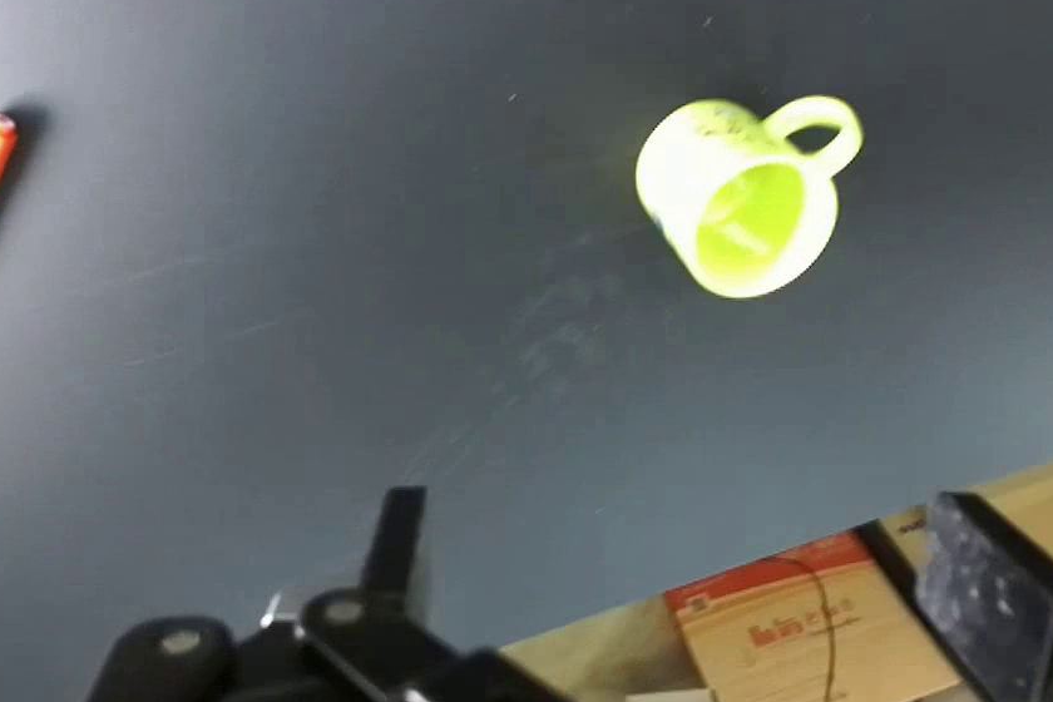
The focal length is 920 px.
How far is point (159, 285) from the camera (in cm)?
56.9
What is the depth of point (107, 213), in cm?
53.7
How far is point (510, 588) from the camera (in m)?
0.795
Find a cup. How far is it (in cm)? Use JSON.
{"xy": [759, 197], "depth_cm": 55.6}
